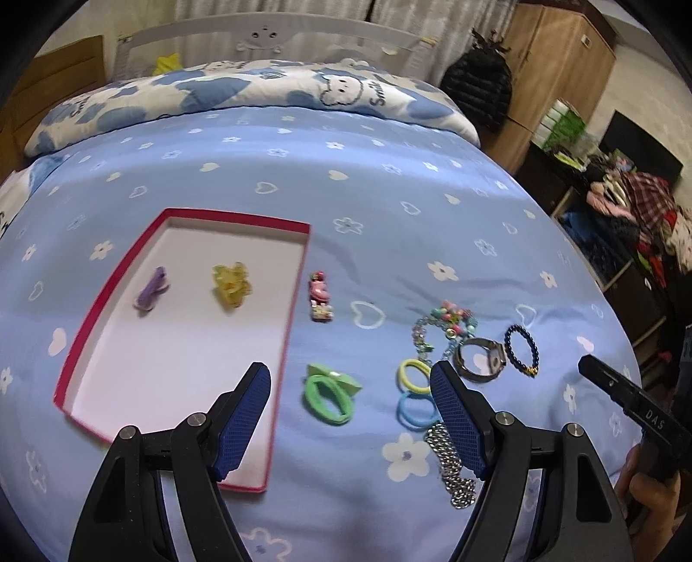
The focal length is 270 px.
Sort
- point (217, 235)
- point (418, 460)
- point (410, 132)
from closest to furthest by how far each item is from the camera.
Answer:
point (418, 460) → point (217, 235) → point (410, 132)

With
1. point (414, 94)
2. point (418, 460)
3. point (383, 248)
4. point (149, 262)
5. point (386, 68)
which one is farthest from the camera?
point (386, 68)

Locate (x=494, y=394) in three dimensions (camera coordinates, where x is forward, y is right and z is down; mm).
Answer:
(237, 152, 103)

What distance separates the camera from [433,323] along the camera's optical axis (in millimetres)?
289

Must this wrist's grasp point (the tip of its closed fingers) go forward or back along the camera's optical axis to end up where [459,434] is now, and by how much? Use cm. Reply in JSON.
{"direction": "back", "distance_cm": 5.3}

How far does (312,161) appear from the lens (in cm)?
48.0

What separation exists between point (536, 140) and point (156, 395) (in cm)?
222.8

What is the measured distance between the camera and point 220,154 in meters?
0.446

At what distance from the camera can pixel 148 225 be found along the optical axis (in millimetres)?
296

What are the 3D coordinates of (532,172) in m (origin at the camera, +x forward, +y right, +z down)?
(1.424, 1.307, -0.883)

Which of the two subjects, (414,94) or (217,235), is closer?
(217,235)

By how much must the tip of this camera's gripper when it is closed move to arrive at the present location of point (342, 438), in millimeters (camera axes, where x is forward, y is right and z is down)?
(60, -5, 78)

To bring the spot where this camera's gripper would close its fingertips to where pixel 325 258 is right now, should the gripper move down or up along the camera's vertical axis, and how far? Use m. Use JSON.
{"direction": "up", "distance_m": 0.081}

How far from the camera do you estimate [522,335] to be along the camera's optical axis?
30.1 centimetres

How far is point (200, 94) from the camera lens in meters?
0.588

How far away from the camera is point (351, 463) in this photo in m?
0.178

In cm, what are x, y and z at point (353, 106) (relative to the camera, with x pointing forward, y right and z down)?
(78.6, 1.3, -68.5)

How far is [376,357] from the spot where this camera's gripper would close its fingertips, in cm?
12.3

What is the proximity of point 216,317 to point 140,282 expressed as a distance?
0.117 metres

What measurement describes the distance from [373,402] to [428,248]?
247 millimetres

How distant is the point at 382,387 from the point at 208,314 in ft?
0.591

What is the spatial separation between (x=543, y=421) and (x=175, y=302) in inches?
16.59

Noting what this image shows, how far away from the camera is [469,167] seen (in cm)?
68.2

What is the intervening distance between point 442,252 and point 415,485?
314mm

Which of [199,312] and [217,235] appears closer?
[199,312]

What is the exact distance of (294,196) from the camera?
0.390 meters

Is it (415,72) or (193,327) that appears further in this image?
(415,72)
